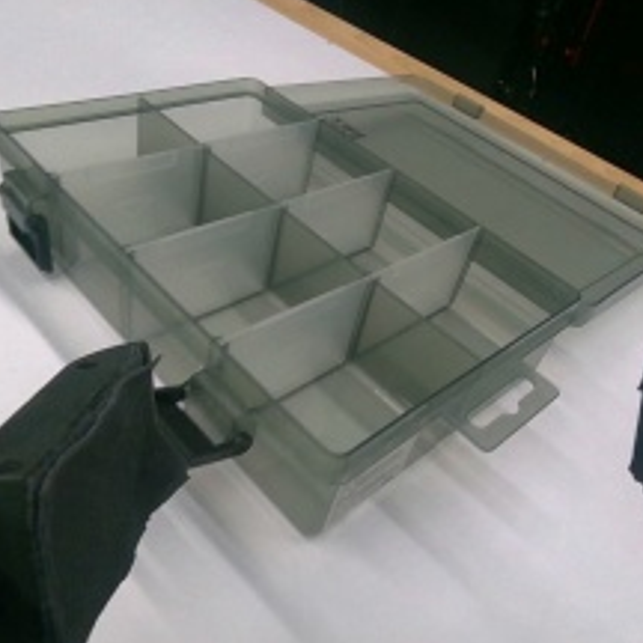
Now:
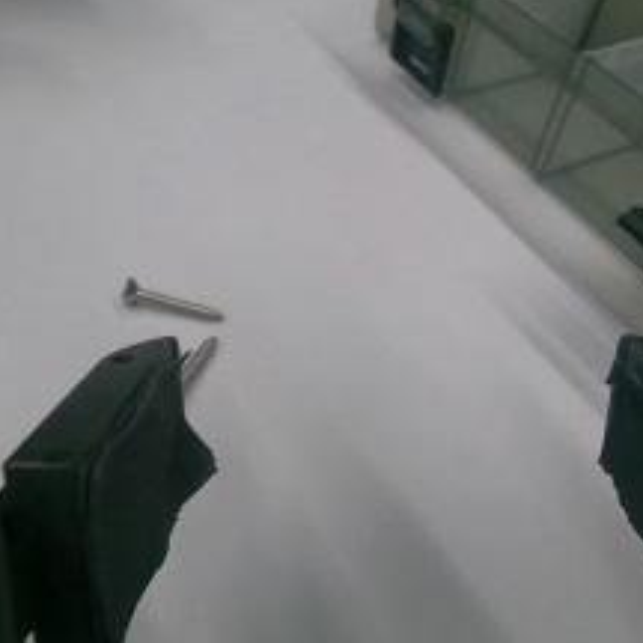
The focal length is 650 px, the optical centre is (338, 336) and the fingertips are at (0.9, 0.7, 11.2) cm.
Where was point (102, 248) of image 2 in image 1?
out of view
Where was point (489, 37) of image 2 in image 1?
[69, 228]
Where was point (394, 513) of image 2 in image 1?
out of view
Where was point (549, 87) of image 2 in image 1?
[113, 275]
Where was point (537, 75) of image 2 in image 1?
[104, 264]
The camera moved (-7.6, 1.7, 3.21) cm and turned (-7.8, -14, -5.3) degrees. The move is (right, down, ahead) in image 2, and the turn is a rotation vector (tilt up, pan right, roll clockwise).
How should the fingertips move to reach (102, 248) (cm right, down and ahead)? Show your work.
Same point in image 1: out of view, so can't triangulate
Depth by eye ≈ 17.1 cm
Right of the camera = (x - centre x) * depth / focal length = (102 - 338) * 17.1 / 650 = -6.2 cm
Down from the camera = (y - centre y) * depth / focal length = (248 - 336) * 17.1 / 650 = -2.3 cm
From the fingertips = (right, down, depth) - fingertips = (-6.2, -2.3, 17.1) - (0.9, 0.7, 11.2) = (-7.1, -3.0, 5.9) cm
Would closing now pinch that exact spot? no
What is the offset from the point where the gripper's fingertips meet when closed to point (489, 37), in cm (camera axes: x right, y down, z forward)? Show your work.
Same point in image 1: (69, 228)
Lens distortion: small
Corrected for the turn = (69, 228) rotated by (7.8, 14, 5.3) degrees = (250, 128)
Parallax in x = 250 - 489 = -239 px
Pixels from centre = 250 - 338 = -88 px
Depth = (focal length * move right - pixels from centre * move ahead) / parallax = (650 * (-7.6) - (-88) * 3.21) / (-239) = (-4940 - (-282.48)) / (-239) = -4657.52 / (-239) = 19.5 cm
Right of the camera = (x - centre x) * depth / focal length = (489 - 338) * 19.5 / 650 = 4.5 cm
Down from the camera = (y - centre y) * depth / focal length = (37 - 336) * 19.5 / 650 = -9.0 cm
From the fingertips = (right, down, depth) - fingertips = (4.5, -9.0, 19.5) - (0.9, 0.7, 11.2) = (3.6, -9.7, 8.3) cm
Would closing now pinch that exact spot? no
